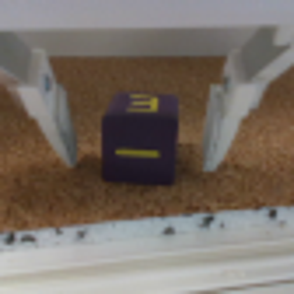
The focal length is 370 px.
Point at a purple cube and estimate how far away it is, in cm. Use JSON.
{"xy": [141, 141], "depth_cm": 17.2}
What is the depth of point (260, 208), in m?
0.166
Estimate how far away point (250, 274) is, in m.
0.145
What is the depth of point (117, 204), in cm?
16.2
